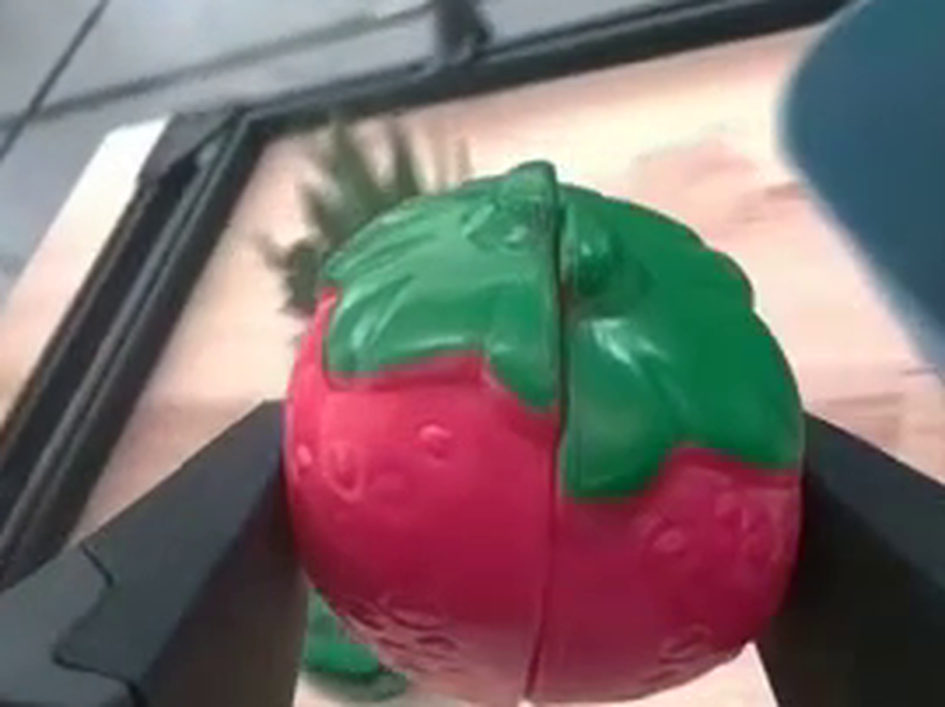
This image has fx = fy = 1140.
Operator: camera to the toy strawberry at pixel (551, 442) distance pls
In cm, please. No need to be exact.
Robot: 8cm
Operator: How much jaw opening does the toy strawberry at pixel (551, 442) require in cm? No need to be exact.
Robot: 4cm
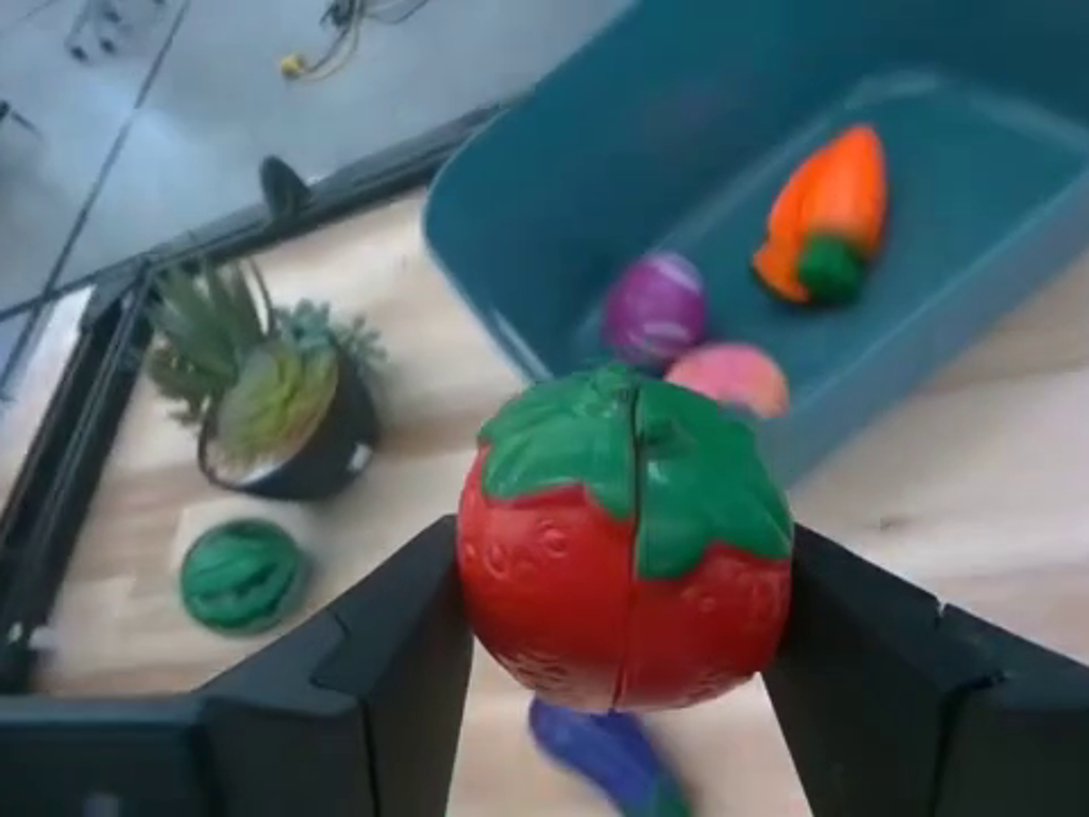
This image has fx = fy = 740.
Operator: camera to the orange carrot at pixel (824, 216) distance pls
In cm, please. No need to be exact.
Robot: 33cm
Operator: How much jaw opening does the orange carrot at pixel (824, 216) require in cm? No need to be exact.
Robot: 5cm
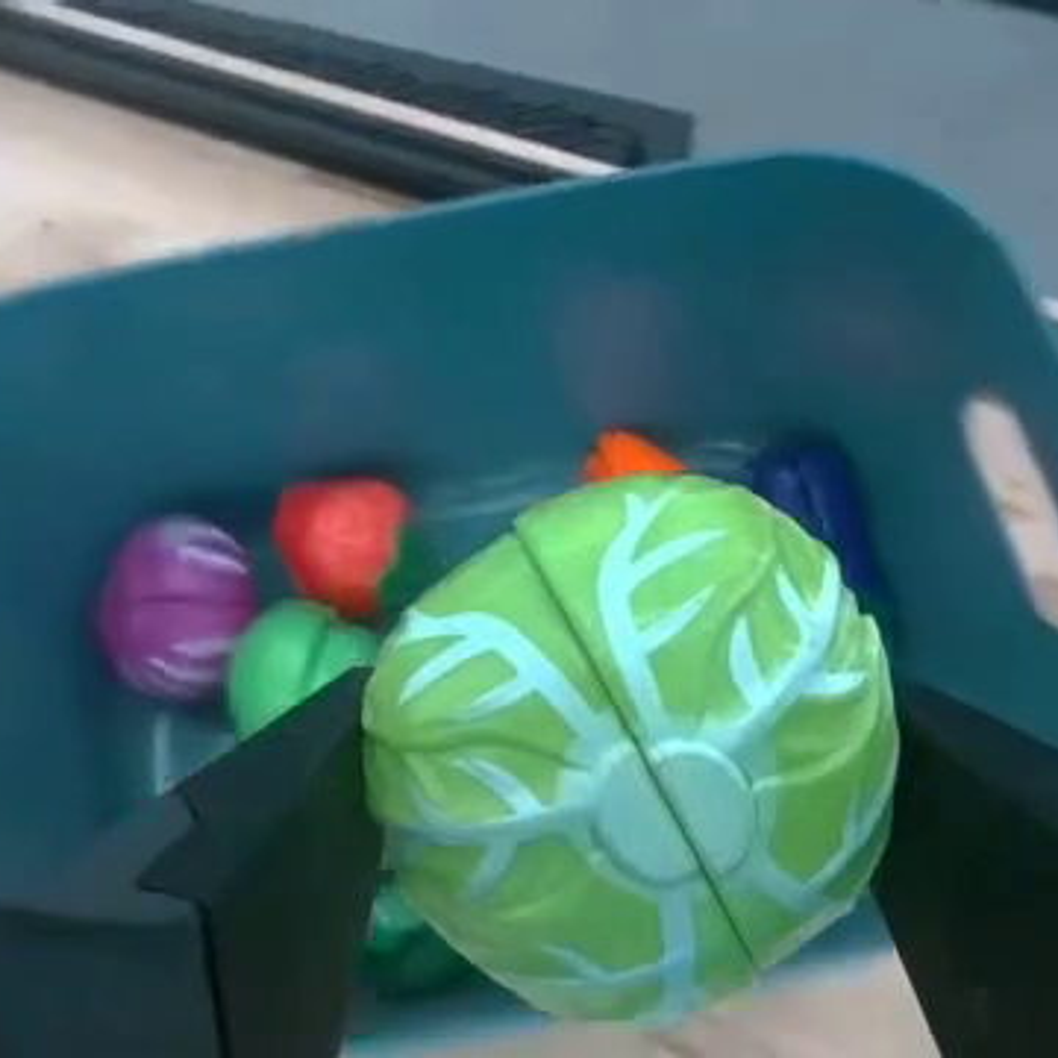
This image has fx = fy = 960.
Operator: camera to the green toy cabbage at pixel (627, 747) distance pls
In cm, please. No need to be exact.
Robot: 8cm
Operator: How much jaw opening does the green toy cabbage at pixel (627, 747) require in cm? No need to be exact.
Robot: 5cm
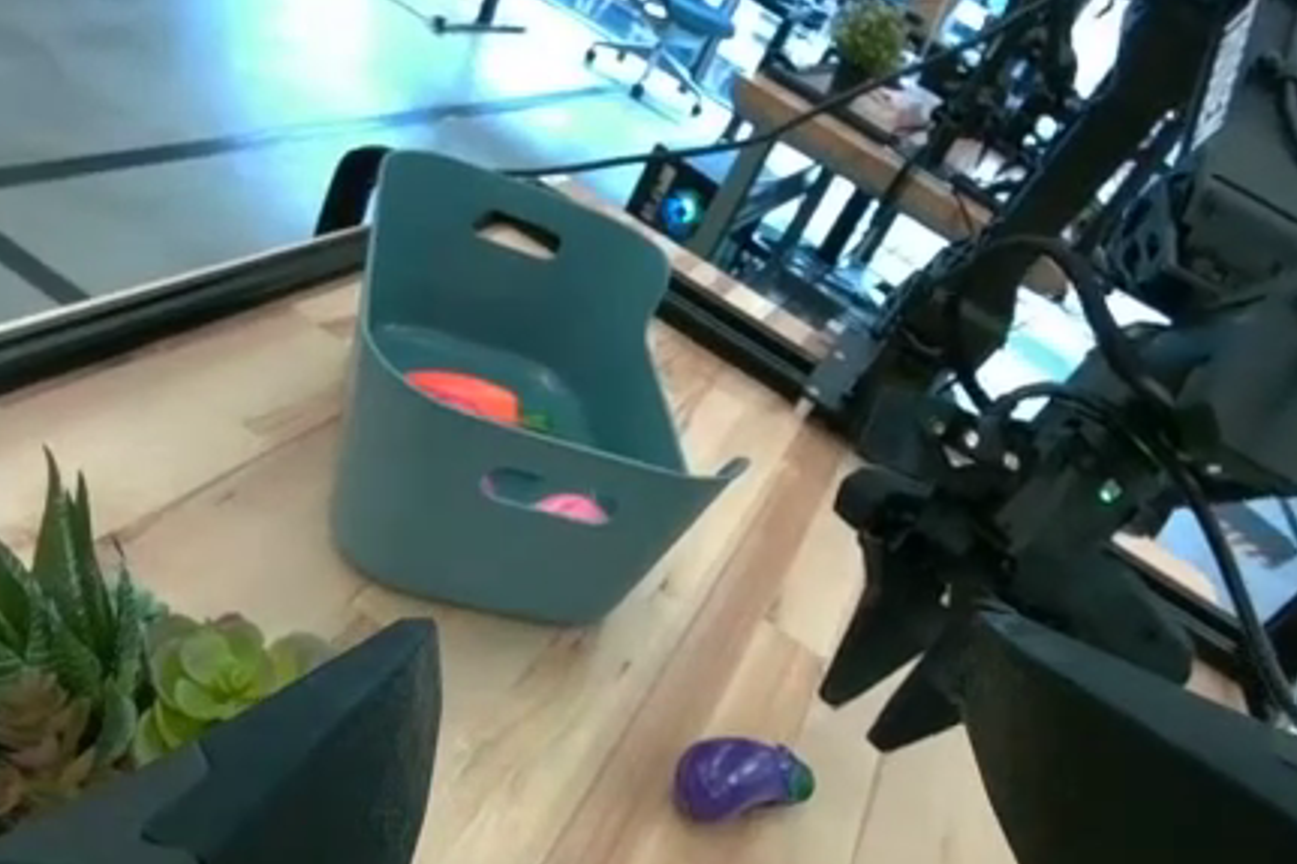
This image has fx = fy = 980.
Operator: camera to the teal tupperware bin at pixel (492, 507) distance pls
In cm, please. No need to be exact.
Robot: 42cm
Operator: How much jaw opening does the purple eggplant toy at pixel (744, 784) require in cm? No need to be exact.
Robot: 3cm
